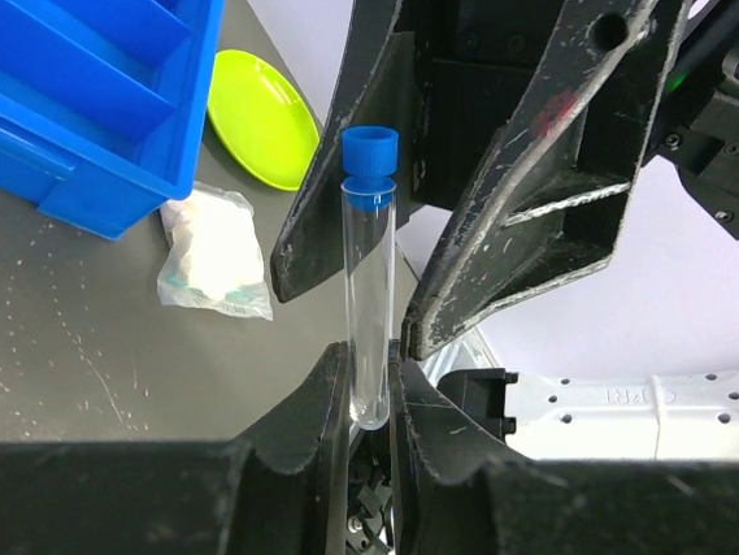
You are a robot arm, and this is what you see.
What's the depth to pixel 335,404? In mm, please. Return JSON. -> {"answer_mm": 96}
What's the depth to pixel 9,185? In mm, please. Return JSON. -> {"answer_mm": 302}
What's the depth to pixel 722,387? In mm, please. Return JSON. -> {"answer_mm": 354}
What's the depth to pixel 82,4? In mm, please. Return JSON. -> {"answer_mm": 374}
